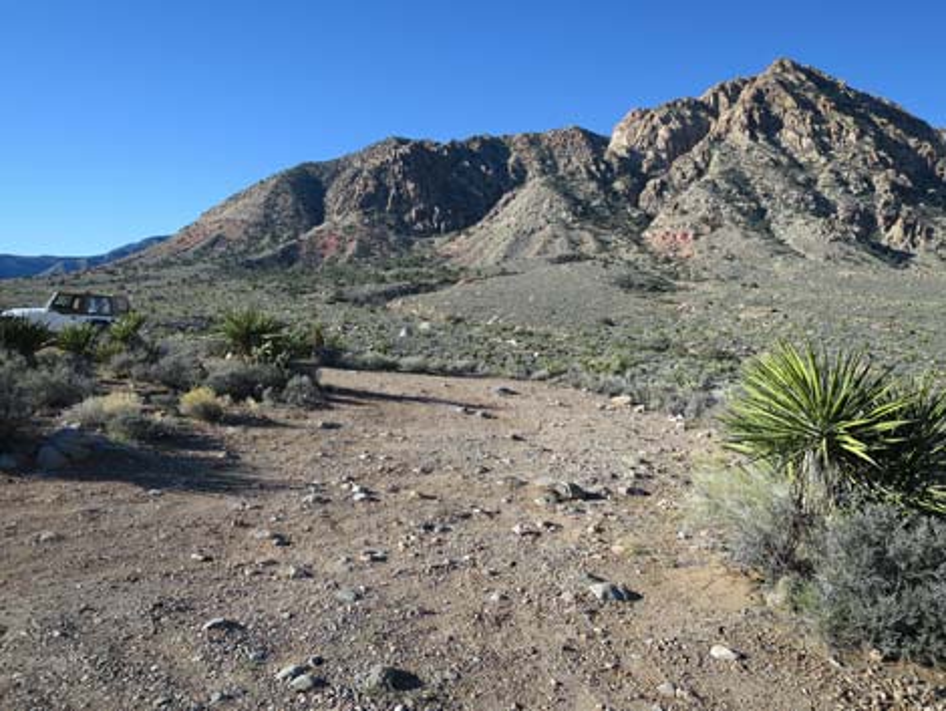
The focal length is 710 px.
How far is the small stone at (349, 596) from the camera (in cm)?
513.7
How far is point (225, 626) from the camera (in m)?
4.586
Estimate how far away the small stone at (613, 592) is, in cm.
535.9
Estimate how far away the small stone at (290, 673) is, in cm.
410.0
